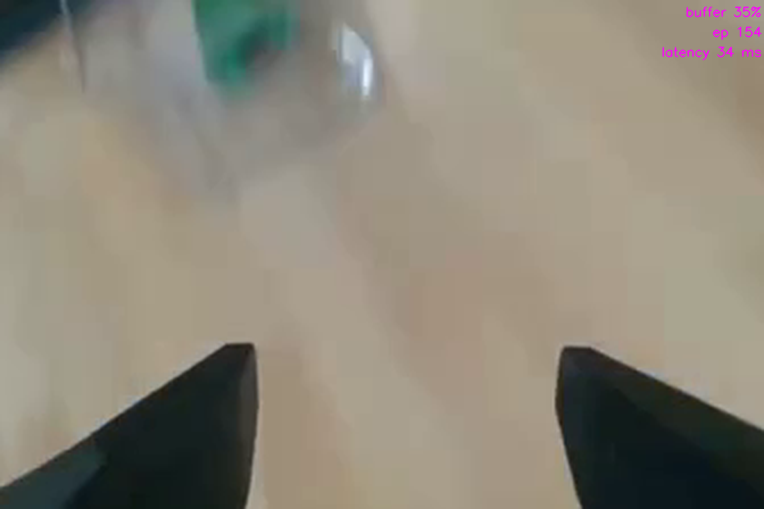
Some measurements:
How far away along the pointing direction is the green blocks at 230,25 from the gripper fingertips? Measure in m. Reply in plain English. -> 0.44 meters or so.
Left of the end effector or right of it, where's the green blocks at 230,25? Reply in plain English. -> From what I can see, left.
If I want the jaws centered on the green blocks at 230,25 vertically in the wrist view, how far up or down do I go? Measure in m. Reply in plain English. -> Moving 0.04 meters up aligns it.
